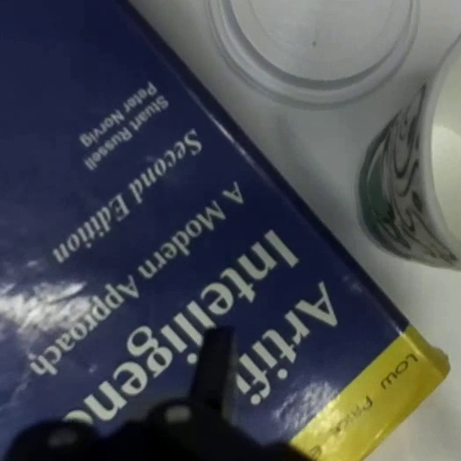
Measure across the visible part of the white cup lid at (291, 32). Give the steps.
Actual span ≈ 8.6 cm
Opposite edges: (215, 32), (415, 32)
Apparent span = 415 - 215 = 200 px
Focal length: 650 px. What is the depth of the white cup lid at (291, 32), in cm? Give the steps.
Distance = focal length * actual span / apparent span = 650 * 8.6 / 200 = 27.9 cm
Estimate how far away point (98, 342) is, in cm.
20.5
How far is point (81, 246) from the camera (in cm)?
20.5
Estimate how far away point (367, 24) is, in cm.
26.7
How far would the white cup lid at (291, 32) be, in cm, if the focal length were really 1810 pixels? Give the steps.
Distance = focal length * actual span / apparent span = 1810 * 8.6 / 200 = 77.8 cm
